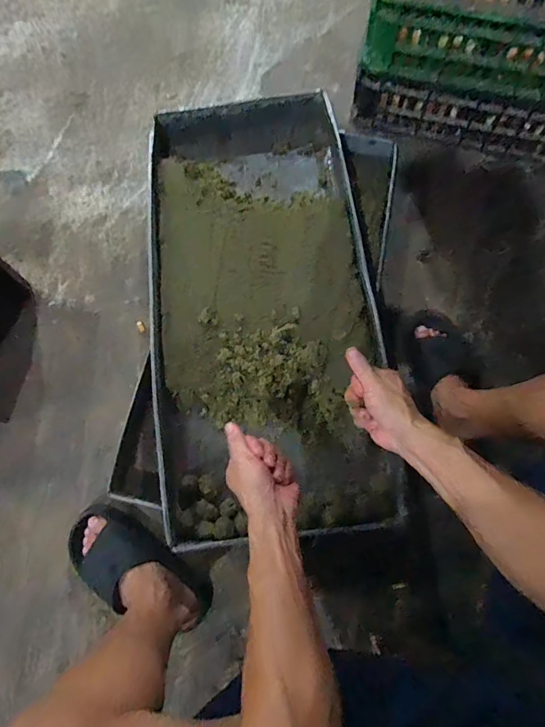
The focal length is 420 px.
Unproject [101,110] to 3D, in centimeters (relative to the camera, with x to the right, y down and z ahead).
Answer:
(-43.9, -64.8, 108.1)

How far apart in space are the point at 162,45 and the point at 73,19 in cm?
26.6

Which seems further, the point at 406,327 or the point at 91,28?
the point at 91,28

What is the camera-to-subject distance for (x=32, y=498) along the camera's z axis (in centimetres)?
77.9

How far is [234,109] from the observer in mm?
852

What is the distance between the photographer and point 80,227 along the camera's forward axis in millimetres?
949

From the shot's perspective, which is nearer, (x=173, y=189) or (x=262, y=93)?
(x=173, y=189)

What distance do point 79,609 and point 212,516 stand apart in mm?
292

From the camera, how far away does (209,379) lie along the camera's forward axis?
723 mm

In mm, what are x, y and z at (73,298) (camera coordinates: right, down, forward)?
(-419, -138, 886)

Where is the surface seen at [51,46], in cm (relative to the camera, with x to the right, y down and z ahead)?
(-60.5, -86.8, 115.3)

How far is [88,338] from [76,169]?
0.446 metres

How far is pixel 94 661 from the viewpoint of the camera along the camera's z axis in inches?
16.77

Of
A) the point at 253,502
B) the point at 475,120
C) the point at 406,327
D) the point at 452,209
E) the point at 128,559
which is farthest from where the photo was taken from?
the point at 452,209

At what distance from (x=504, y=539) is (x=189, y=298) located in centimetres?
61.7

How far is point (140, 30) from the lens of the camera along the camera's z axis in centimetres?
117.8

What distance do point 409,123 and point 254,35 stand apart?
543 mm

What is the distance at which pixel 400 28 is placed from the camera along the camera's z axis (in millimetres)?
792

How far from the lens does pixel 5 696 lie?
66.5 cm

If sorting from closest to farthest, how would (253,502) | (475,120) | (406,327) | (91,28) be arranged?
(253,502) < (406,327) < (475,120) < (91,28)

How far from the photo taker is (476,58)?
810 mm

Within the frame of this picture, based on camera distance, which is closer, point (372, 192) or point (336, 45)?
point (372, 192)

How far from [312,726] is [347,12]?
59.18 inches
